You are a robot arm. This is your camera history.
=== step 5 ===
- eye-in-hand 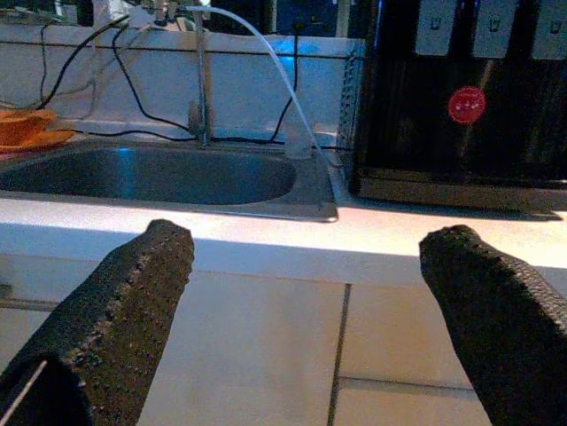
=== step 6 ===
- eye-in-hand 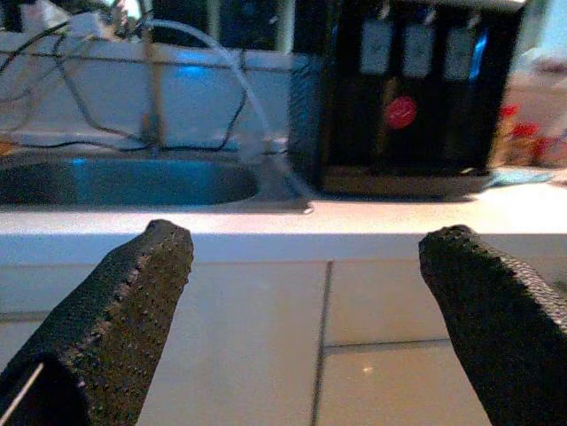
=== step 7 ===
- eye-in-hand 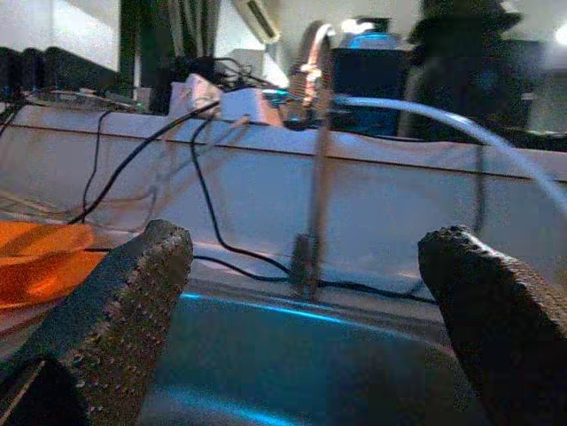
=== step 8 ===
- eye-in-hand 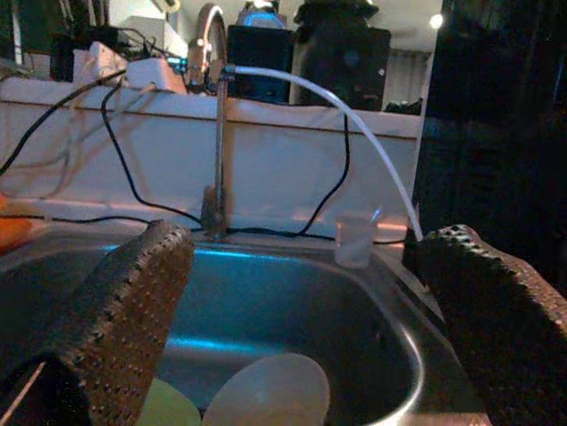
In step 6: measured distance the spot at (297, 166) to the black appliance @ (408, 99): 22 centimetres
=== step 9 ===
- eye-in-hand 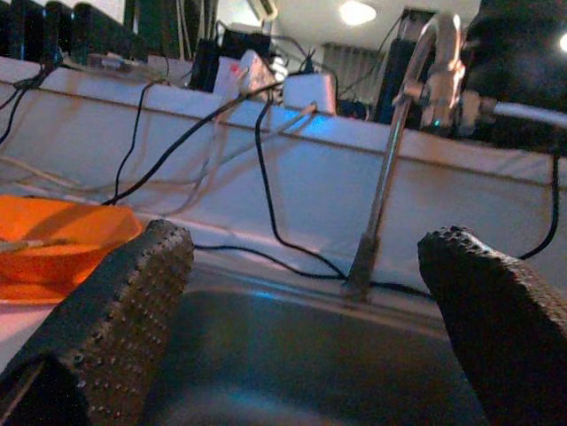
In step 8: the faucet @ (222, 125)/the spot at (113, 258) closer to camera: the spot at (113, 258)
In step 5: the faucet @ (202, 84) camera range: 75 centimetres
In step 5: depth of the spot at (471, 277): 8 centimetres
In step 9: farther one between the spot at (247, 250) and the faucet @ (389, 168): the spot at (247, 250)
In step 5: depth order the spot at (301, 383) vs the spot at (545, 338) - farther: the spot at (301, 383)
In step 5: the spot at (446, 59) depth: 42 centimetres
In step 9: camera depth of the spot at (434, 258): 9 centimetres
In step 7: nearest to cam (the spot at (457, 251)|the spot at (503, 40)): the spot at (457, 251)
